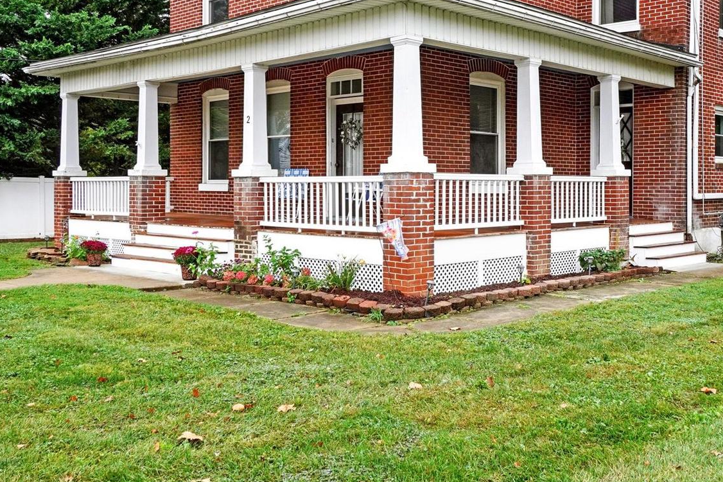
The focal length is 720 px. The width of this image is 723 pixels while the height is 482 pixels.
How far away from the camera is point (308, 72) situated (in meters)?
13.3

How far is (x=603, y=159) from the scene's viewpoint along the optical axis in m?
11.8

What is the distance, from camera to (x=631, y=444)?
4.22 metres

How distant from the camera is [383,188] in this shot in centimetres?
896

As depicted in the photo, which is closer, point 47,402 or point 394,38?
point 47,402

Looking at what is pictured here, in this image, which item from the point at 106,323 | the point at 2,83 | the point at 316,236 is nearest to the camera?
the point at 106,323

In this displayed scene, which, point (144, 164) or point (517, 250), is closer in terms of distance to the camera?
point (517, 250)

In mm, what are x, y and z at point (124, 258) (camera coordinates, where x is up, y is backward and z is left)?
(-262, -14274, 4369)

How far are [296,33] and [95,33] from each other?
40.1ft

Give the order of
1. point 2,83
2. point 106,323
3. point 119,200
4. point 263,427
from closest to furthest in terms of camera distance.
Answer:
point 263,427
point 106,323
point 119,200
point 2,83

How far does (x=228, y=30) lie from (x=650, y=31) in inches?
312

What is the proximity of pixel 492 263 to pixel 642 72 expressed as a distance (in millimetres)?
4994

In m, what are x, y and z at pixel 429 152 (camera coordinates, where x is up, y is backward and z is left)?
(1.44, -11.60, -1.12)

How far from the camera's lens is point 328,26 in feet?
31.6

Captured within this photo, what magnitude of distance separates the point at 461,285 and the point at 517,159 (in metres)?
2.22

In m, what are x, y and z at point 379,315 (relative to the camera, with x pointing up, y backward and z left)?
(-0.82, -8.27, -0.23)

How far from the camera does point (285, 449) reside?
4.32 m

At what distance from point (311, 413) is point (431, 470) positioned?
1.21m

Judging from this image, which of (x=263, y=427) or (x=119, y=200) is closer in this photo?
(x=263, y=427)

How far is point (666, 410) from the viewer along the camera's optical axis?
188 inches

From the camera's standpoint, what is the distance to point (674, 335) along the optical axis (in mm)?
6915

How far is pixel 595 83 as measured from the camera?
13.8 meters

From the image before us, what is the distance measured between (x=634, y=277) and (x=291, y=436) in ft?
27.5
